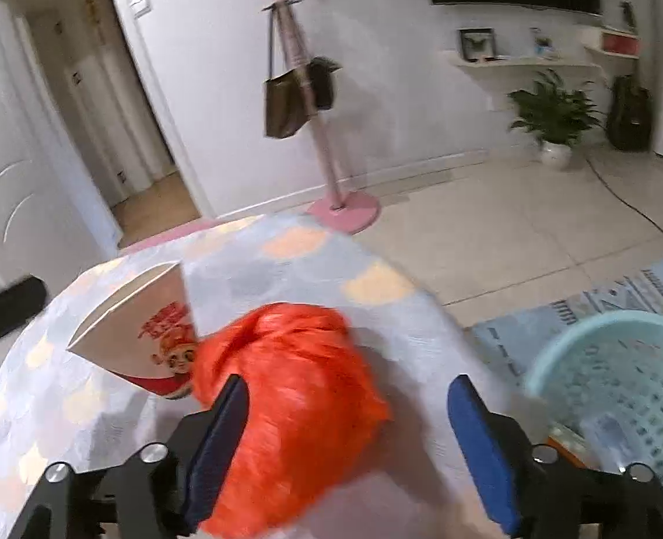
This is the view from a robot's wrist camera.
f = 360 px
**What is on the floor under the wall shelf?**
A potted plant

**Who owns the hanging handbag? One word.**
Unknown

**Would you say the point at [479, 222] or the point at [124, 276] is farther from the camera?**
the point at [479, 222]

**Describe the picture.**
A gripper reaches over a patterned cloth holding a crumpled red-orange plastic bag and a tipped paper cup, with a light blue basket to the right and a coat stand and potted plant in the room behind.

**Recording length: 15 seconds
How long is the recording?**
The recording is 15 seconds long.

**How far off is the pale blue basket near [644, 423] from whoever took this picture?**
0.27 meters

